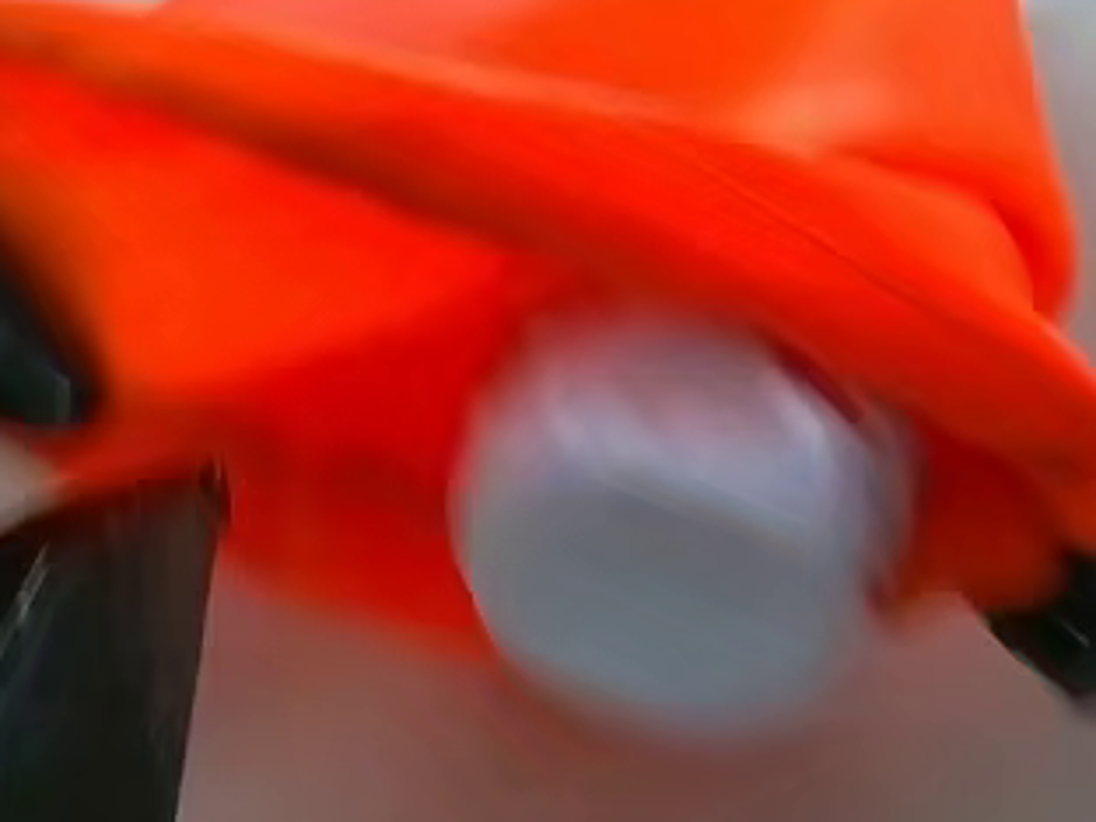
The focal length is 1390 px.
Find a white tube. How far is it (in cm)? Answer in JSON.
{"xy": [677, 519], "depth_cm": 9.3}
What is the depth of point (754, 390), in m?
0.094
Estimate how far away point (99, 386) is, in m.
0.100
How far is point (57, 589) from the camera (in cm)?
7.4
